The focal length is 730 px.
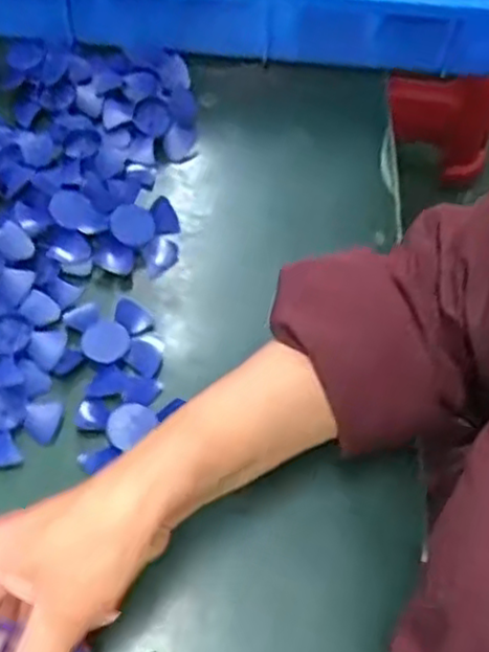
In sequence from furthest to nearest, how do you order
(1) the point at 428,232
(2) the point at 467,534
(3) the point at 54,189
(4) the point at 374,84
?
(4) the point at 374,84, (3) the point at 54,189, (1) the point at 428,232, (2) the point at 467,534

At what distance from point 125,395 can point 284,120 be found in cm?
29.5

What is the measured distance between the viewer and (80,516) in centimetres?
32.8

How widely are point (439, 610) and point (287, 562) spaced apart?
116 mm

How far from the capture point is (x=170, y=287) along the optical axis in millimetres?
511

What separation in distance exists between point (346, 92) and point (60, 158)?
0.829 ft

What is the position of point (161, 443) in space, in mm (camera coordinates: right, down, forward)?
(-41, 57, 348)

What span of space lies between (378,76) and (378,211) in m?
0.147

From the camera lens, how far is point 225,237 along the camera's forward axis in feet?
1.805

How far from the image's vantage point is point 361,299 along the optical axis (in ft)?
1.330

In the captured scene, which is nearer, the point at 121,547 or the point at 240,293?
the point at 121,547

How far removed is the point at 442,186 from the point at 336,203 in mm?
930

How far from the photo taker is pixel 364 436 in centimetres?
41.8

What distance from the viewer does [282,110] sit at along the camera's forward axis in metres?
0.626

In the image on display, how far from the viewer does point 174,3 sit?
57.3 cm

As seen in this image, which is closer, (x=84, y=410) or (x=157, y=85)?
(x=84, y=410)

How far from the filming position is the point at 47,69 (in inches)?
22.43

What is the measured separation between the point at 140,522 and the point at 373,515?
15.2 cm

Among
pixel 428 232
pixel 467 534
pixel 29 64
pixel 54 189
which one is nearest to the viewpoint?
pixel 467 534

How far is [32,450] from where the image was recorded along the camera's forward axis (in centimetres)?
44.1

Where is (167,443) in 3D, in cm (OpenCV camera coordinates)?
(-3.9, 5.7, 34.9)

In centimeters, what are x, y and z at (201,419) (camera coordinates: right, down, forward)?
(-2.3, 4.7, 36.3)

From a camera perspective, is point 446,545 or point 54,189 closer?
point 446,545
